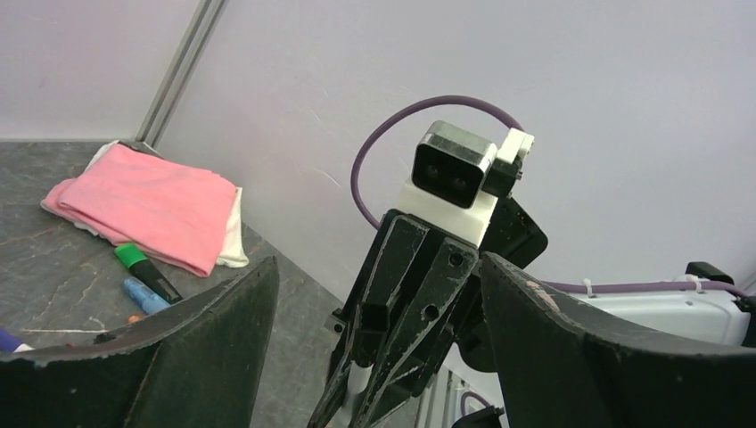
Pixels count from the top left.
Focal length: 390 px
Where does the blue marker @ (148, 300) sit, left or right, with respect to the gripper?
Left.
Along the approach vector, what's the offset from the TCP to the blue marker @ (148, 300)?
About 12.4 centimetres along the axis.
